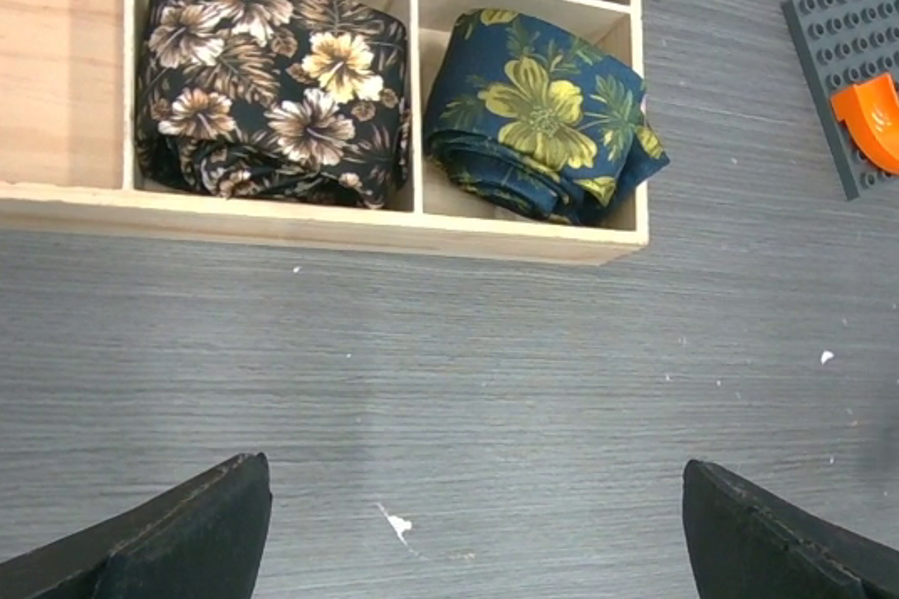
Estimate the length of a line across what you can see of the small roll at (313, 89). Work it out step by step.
Real size ≈ 9.5 cm
Endpoints: (140, 77), (408, 97)
Apparent size = √((408 - 140)² + (97 - 77)²) = 269 px
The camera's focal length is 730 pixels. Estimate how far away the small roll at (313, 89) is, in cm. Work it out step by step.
Depth = focal length · real size / apparent size = 730 · 9.5 / 269 = 25.8 cm
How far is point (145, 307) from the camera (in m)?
0.306
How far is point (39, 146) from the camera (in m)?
0.291
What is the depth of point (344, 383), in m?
0.335
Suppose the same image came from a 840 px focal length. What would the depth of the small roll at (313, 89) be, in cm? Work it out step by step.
Depth = focal length · real size / apparent size = 840 · 9.5 / 269 = 29.7 cm
